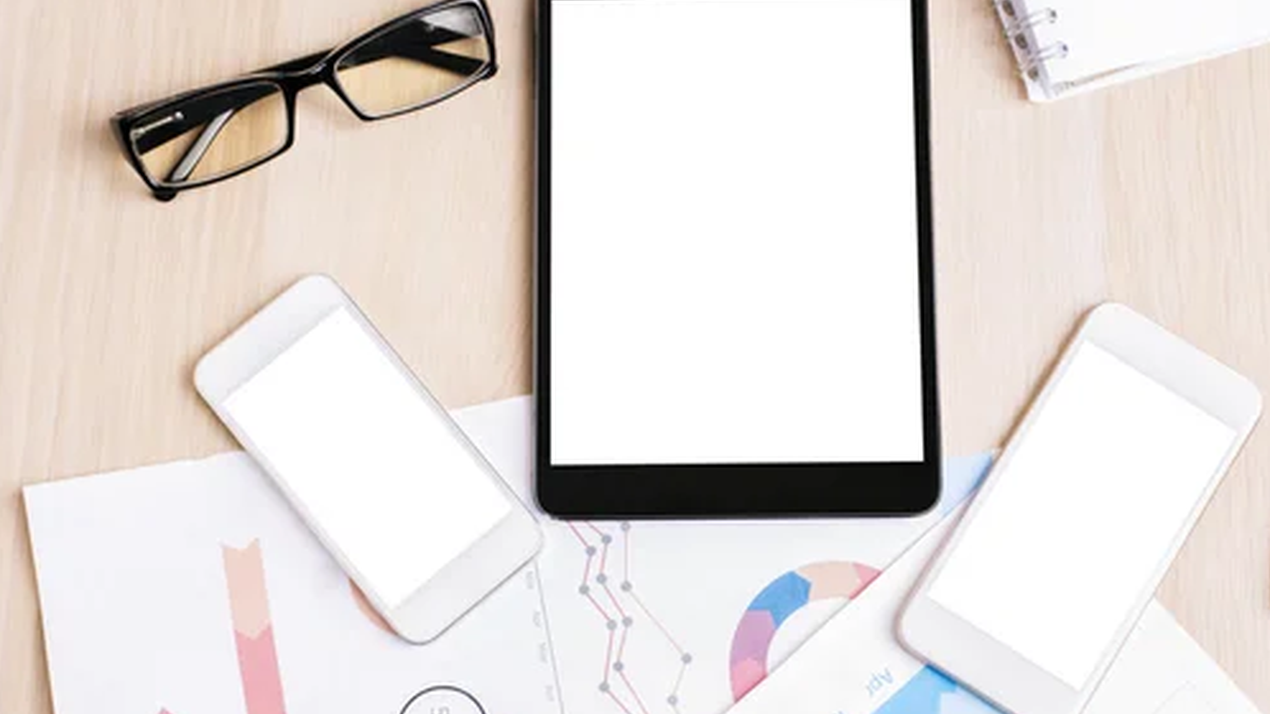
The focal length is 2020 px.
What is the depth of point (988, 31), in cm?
72.0
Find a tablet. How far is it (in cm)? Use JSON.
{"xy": [735, 235], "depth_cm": 70.3}
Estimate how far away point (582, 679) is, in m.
0.69
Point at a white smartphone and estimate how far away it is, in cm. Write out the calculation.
Position in the image: (1082, 516)
Opposite edges: (975, 689), (1184, 342)
Size in pixels = √((1184 − 975)² + (689 − 342)²) = 405 px
Actual size ≈ 13.8 cm
Distance = focal length × actual size ÷ size in pixels = 2020 × 13.8 ÷ 405 = 68.8 cm
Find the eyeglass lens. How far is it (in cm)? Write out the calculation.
Position in the image: (212, 133)
Opposite edges: (141, 159), (286, 108)
Size in pixels = √((286 − 141)² + (159 − 108)²) = 154 px
Actual size ≈ 5.4 cm
Distance = focal length × actual size ÷ size in pixels = 2020 × 5.4 ÷ 154 = 70.8 cm
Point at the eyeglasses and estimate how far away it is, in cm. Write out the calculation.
Position in the image: (271, 98)
Opposite edges: (128, 159), (490, 31)
Size in pixels = √((490 − 128)² + (159 − 31)²) = 384 px
Actual size ≈ 13.5 cm
Distance = focal length × actual size ÷ size in pixels = 2020 × 13.5 ÷ 384 = 71.0 cm
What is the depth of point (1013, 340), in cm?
70.8
